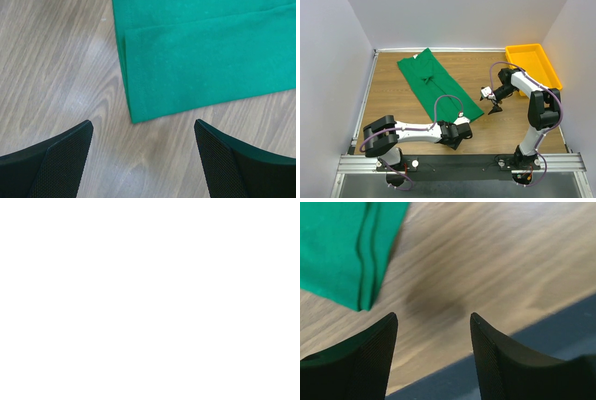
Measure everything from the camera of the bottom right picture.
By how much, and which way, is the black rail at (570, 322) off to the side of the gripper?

10.7 centimeters right

